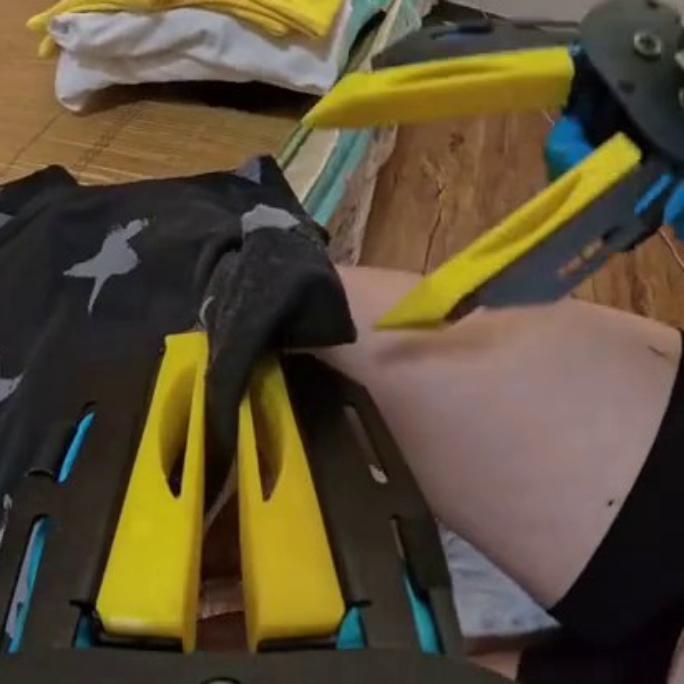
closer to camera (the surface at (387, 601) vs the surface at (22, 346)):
surface at (387, 601)
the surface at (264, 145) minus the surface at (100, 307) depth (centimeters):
12.4
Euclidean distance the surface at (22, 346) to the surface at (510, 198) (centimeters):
111.0
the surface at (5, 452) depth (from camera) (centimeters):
21.4
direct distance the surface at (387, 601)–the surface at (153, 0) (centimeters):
41.9
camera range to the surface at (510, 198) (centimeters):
110.0
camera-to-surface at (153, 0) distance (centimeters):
29.6
